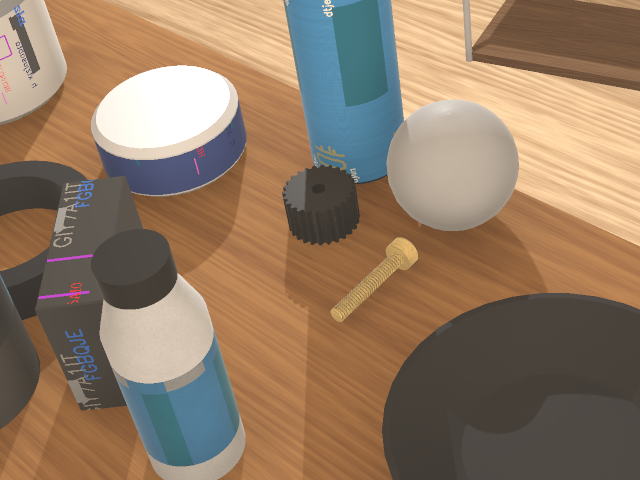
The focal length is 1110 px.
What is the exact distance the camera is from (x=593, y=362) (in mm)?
486

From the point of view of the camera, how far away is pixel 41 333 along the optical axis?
21.92 inches

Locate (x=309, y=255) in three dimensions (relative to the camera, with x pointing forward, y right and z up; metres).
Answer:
(0.571, -0.005, -0.008)

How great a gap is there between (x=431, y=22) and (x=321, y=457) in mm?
1557

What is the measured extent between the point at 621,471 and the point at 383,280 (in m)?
0.150

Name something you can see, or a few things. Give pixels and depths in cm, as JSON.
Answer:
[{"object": "ball", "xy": [452, 165], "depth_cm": 52.3}, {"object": "gear", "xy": [321, 204], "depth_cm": 56.4}]

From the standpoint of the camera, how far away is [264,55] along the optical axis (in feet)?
6.383

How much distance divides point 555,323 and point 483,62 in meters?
1.396

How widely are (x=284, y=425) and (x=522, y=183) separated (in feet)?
3.836

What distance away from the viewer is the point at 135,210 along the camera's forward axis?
21.20 inches

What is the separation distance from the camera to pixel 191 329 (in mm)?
425

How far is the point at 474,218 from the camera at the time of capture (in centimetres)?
54.0

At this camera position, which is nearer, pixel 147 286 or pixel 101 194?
pixel 147 286

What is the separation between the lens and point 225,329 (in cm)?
54.1

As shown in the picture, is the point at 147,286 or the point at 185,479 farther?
the point at 185,479

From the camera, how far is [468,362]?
48.9cm

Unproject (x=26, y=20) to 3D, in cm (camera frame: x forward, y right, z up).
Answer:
(66.5, -17.6, 13.2)
